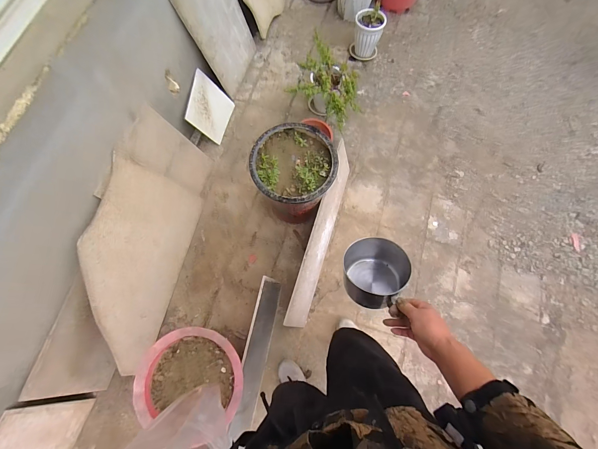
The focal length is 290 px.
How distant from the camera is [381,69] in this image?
1733mm

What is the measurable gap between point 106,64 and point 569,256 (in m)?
2.158

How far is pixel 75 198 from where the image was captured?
3.178 ft

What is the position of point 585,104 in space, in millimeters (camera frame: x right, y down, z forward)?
(1600, -670, 1606)

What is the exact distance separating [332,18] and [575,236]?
1.850 metres

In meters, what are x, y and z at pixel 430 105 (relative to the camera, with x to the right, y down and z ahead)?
(0.741, -0.674, 1.628)

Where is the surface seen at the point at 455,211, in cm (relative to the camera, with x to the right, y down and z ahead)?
(80.2, -6.5, 147.1)

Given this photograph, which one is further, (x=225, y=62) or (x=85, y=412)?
(x=225, y=62)

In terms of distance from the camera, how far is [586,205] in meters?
1.491

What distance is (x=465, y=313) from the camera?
1343 mm

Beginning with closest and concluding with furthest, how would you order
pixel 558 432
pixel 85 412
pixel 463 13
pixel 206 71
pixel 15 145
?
pixel 558 432, pixel 15 145, pixel 85 412, pixel 206 71, pixel 463 13

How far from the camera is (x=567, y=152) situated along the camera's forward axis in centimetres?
156.8

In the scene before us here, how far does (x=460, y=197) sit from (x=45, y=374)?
1.902 meters

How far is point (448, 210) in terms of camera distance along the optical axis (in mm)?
1469

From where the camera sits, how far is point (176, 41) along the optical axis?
1263 mm

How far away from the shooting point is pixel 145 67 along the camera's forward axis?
1.137 meters

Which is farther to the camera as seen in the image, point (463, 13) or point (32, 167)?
point (463, 13)

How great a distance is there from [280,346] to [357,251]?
0.800 metres

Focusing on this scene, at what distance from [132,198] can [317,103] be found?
1.050 meters

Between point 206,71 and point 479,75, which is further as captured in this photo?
point 479,75

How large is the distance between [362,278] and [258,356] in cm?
71.0

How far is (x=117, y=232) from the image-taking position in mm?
1086

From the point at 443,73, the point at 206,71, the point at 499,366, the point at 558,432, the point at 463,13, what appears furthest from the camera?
the point at 463,13
